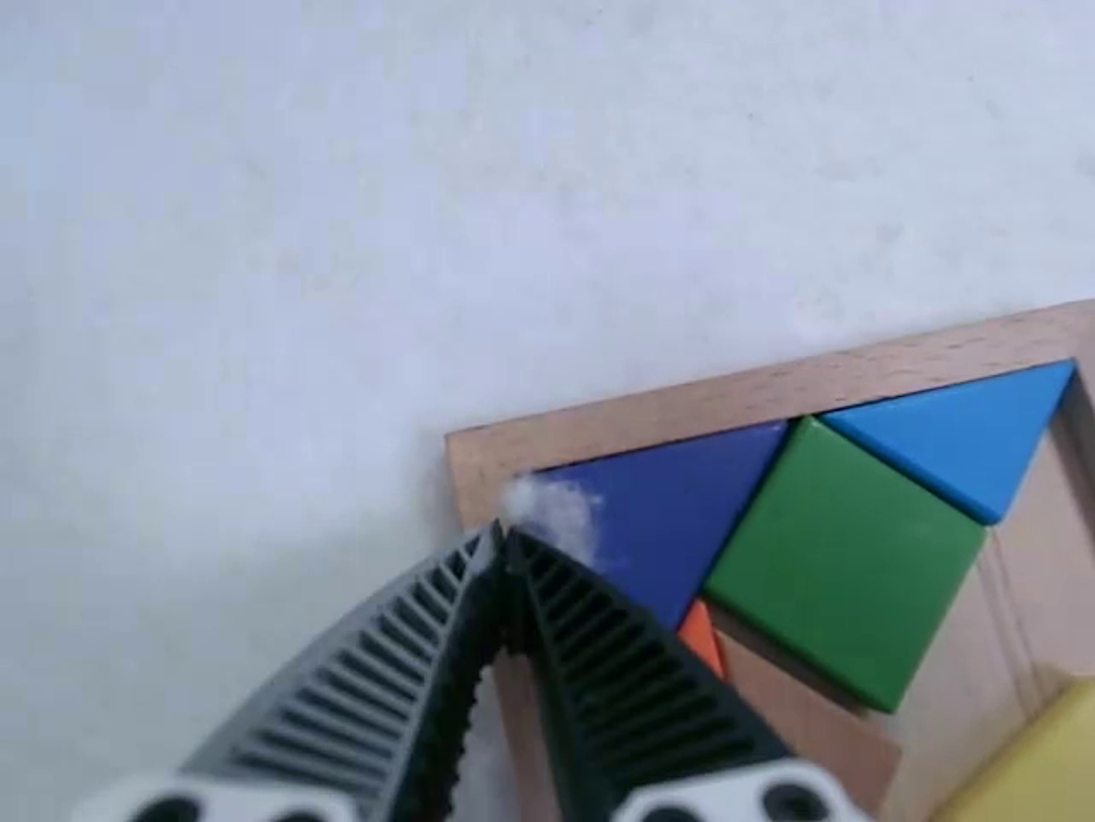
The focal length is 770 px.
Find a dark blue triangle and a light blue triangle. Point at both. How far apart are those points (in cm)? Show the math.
Dark blue triangle: at (676, 504), depth ≈ 12.6 cm
Light blue triangle: at (967, 435), depth ≈ 13.3 cm
Difference across the image ≈ 5.2 cm
Depth difference = 13.3 - 12.6 = 0.7 cm
Straight-line distance = √(difference across the image² + depth difference²) = √(5.2² + 0.7²) = 5.2 cm
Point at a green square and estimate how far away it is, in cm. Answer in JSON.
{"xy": [849, 557], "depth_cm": 12.6}
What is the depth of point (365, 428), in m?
0.135
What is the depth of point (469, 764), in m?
0.123
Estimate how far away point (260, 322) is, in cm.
13.9
